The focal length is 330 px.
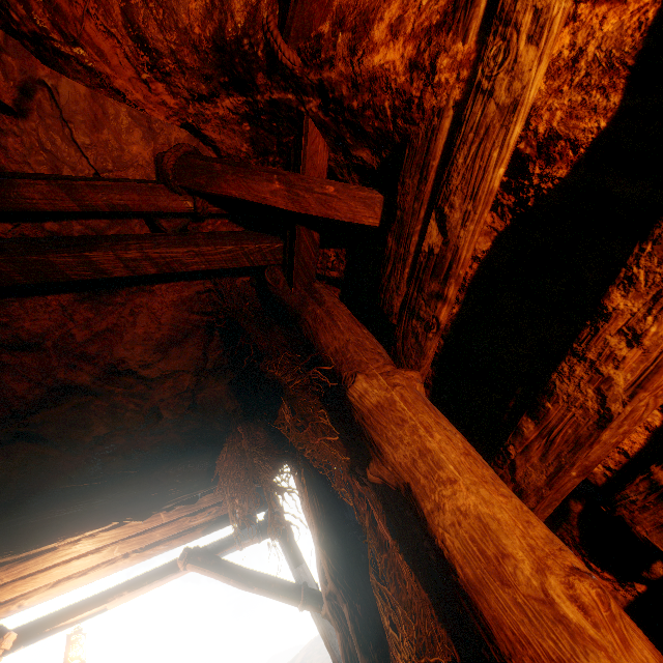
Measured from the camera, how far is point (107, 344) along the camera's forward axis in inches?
97.3

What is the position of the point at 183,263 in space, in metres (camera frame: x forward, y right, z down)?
(2.06, -0.92, -0.42)

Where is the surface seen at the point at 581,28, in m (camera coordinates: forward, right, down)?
(0.94, 0.71, -0.86)

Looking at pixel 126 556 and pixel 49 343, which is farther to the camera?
pixel 126 556

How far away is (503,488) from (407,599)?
1.77 feet

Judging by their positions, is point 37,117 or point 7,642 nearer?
point 37,117

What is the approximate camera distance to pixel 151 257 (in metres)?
1.96

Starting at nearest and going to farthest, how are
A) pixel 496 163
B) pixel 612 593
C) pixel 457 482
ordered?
pixel 496 163, pixel 457 482, pixel 612 593

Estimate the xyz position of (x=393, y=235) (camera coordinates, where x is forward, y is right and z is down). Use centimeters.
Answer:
(164, 30, -47)

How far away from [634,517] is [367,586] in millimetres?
2188

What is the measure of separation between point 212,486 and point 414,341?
2.97 meters

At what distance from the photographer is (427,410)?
141 centimetres

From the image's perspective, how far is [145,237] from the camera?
206 cm

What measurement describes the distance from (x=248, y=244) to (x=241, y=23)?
108 cm

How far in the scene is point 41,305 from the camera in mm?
2178

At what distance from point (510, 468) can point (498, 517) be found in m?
0.23

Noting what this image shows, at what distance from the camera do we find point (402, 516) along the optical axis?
59.7 inches

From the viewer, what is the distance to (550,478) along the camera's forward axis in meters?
1.12

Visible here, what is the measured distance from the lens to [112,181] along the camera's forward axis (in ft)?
5.99

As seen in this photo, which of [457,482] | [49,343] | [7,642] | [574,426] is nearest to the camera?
[574,426]

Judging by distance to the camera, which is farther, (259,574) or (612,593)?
(259,574)

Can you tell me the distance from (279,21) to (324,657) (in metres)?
99.9

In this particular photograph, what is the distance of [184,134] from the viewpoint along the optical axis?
1.89 metres
